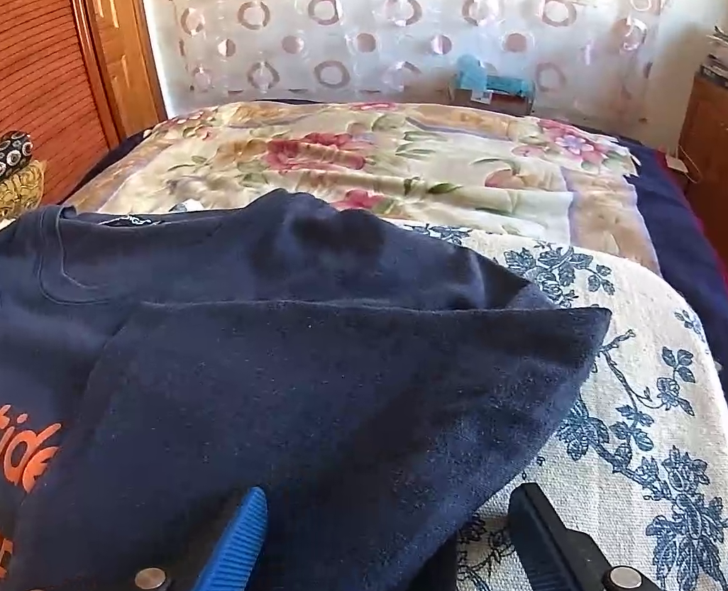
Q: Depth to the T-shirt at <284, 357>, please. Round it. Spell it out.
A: Fifteen centimetres.
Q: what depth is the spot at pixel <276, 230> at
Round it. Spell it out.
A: Twenty-two centimetres.
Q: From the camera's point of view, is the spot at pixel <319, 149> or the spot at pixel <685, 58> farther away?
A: The spot at pixel <685, 58>.
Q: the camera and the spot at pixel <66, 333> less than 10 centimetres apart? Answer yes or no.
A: No.
